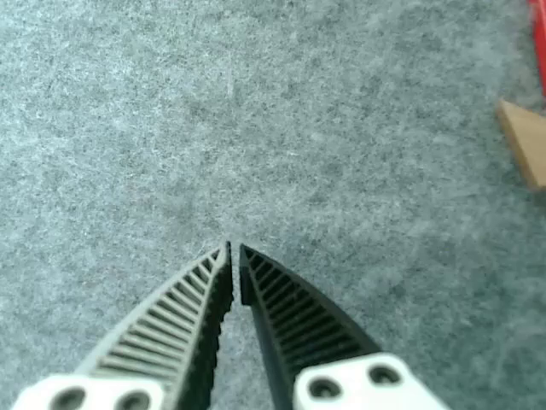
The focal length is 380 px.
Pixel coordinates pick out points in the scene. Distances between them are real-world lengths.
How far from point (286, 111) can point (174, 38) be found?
63 mm

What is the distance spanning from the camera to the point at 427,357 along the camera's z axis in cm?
13.4

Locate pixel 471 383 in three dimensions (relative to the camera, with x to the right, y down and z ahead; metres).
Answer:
(0.067, 0.060, 0.130)

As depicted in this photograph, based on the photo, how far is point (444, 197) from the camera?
142 millimetres

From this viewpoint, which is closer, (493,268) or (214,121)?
(493,268)

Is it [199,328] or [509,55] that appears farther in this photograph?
[509,55]

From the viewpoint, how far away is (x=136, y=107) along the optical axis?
169 millimetres

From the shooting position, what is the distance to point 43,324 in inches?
6.24

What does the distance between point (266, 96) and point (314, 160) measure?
34 mm

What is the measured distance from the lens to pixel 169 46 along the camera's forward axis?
6.78 inches

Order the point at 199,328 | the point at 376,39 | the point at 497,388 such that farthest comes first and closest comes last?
1. the point at 376,39
2. the point at 497,388
3. the point at 199,328

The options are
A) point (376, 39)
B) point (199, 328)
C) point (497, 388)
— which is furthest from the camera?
point (376, 39)

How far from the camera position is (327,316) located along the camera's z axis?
9.4 centimetres

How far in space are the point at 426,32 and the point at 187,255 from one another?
13.1 cm

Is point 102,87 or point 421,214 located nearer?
point 421,214

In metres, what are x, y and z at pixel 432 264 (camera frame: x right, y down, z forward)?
(0.058, 0.021, 0.139)

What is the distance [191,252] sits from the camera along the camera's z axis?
15.4cm

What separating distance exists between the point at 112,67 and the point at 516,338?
0.635ft

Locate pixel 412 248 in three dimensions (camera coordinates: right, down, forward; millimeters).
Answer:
(51, 16, 141)

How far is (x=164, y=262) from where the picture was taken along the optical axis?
15.5cm

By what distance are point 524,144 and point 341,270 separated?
0.076 meters

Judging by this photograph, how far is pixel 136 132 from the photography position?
0.548 feet
